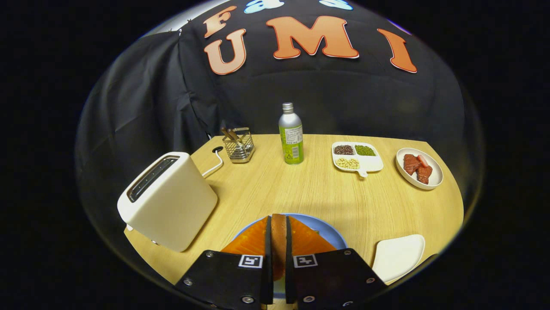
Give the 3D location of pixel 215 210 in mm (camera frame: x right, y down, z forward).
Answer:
(-154, 140, 304)

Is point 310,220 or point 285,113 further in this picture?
point 285,113

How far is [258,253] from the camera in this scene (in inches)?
3.03

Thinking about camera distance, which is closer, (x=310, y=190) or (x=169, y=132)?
(x=310, y=190)

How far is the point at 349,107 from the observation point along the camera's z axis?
51.5 cm

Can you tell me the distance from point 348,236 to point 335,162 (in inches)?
9.68

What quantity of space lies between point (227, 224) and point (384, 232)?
33.3 centimetres

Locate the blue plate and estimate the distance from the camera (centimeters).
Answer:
[326, 228], 20.4 centimeters

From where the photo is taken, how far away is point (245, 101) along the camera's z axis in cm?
69.1

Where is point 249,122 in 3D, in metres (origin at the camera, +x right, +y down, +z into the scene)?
(-0.166, -0.255, 0.781)

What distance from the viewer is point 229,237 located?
234 mm

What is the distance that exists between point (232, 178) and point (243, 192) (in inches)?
3.24

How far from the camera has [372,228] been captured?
0.655 feet

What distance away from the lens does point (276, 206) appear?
29.8 cm

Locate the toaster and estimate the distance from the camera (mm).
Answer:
(167,200), 175 mm

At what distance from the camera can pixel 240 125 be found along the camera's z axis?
83.0 cm

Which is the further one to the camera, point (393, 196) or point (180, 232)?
point (393, 196)

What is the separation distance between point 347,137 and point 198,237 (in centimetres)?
64.1

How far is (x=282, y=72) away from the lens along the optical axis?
0.51 meters
